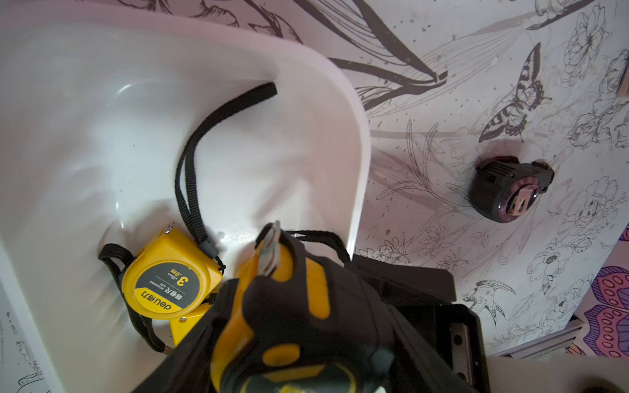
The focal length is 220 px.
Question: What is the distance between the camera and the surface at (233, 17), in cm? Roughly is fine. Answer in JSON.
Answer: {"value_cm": 13}

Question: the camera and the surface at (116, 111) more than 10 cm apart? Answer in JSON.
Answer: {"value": true}

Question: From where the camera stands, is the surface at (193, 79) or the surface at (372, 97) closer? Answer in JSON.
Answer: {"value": "surface at (193, 79)"}

